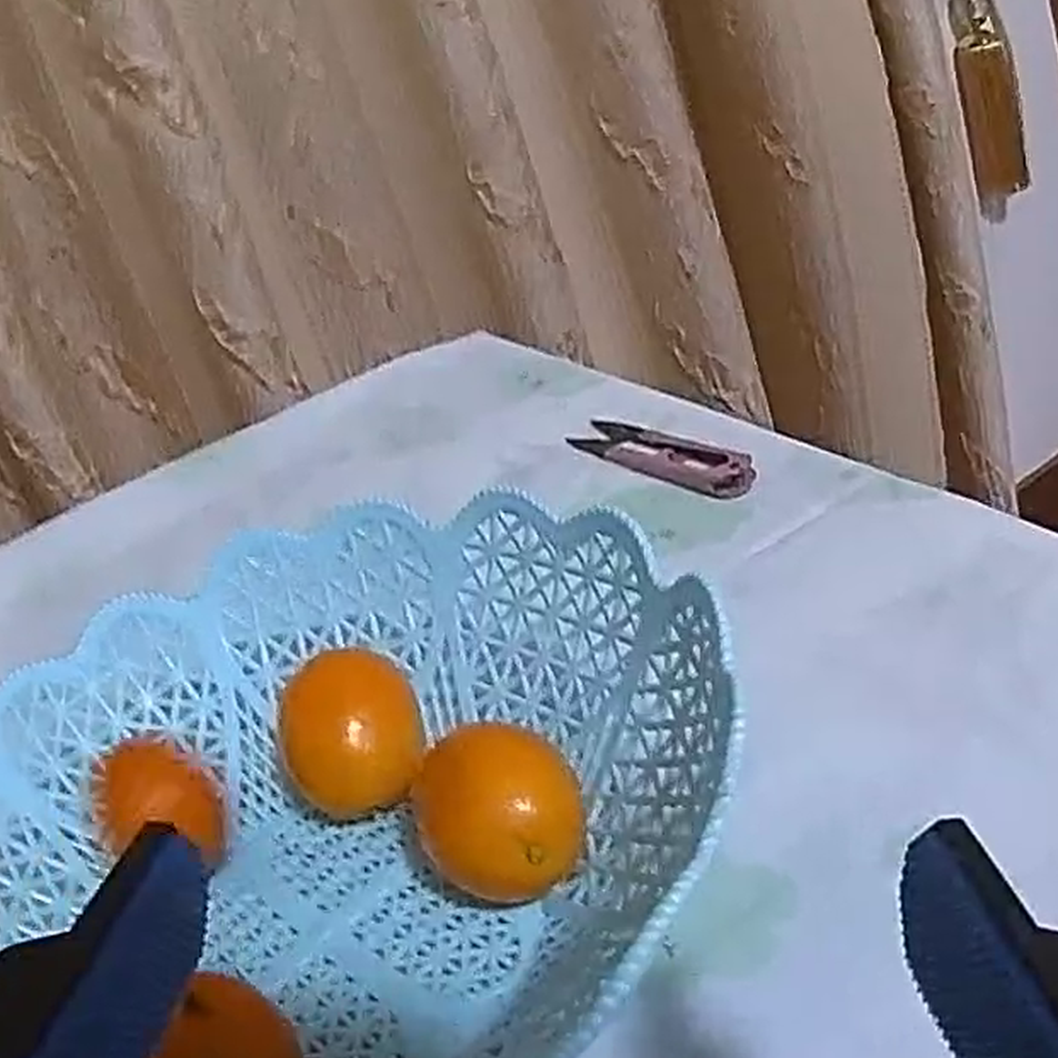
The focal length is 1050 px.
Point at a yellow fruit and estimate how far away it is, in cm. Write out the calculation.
Position in the image: (493, 794)
Edges: (498, 723), (498, 902)
Size in the image = 902 − 723 = 179 px
True size ≈ 3.7 cm
Depth = focal length × true size ÷ size in the image = 1050 × 3.7 ÷ 179 = 21.7 cm
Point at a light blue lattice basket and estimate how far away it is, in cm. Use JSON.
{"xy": [437, 1009], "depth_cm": 20.2}
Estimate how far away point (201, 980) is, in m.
0.187
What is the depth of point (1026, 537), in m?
0.278
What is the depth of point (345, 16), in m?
0.706
